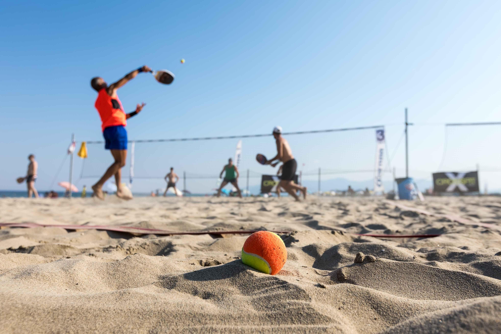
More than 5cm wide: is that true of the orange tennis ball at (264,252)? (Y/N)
Y
